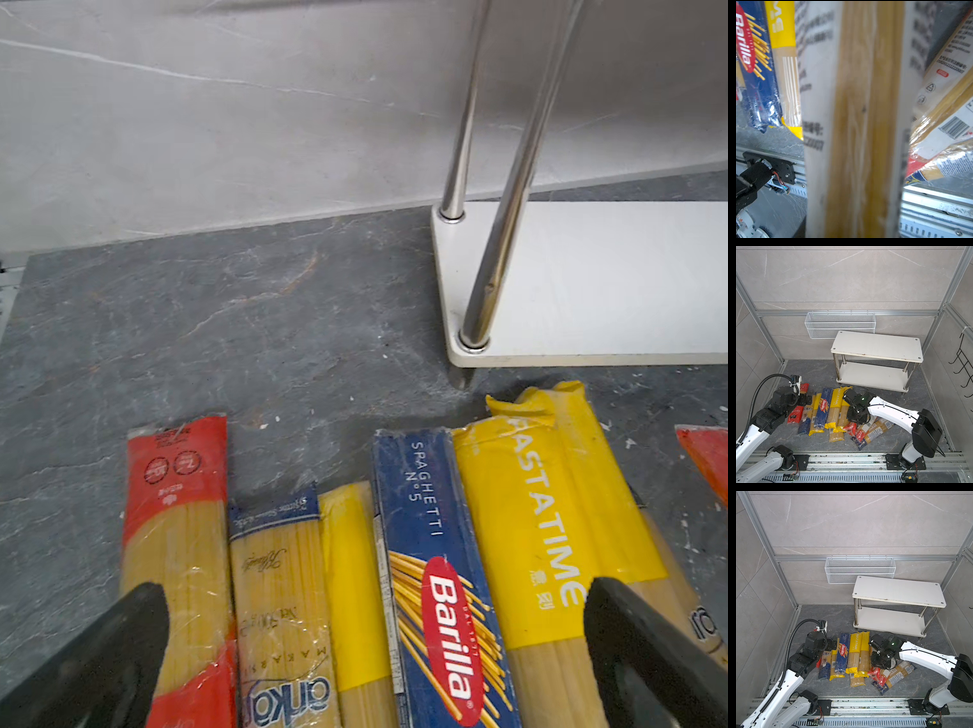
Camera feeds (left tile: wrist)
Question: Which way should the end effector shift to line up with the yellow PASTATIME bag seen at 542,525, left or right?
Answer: For the yellow PASTATIME bag seen at 542,525, it's right.

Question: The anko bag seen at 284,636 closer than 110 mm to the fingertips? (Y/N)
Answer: N.

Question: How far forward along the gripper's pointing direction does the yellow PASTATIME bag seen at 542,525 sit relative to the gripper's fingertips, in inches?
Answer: The yellow PASTATIME bag seen at 542,525 is 6.0 in ahead.

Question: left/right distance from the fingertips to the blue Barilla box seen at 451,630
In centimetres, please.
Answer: Best guess: 4.6 cm right.

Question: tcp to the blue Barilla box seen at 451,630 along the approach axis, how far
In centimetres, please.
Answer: 10.4 cm in the pointing direction.

